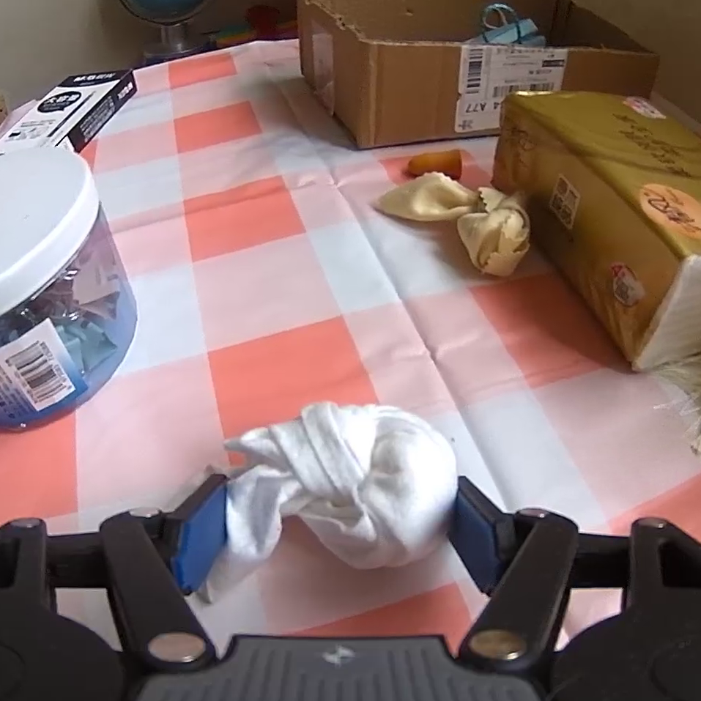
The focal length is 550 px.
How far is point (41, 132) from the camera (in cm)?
31.3
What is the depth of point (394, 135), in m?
0.298
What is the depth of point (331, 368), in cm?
20.2
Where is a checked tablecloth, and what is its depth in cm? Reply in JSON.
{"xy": [271, 276], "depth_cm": 23.6}
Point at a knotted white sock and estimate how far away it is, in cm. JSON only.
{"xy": [355, 488], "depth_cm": 13.2}
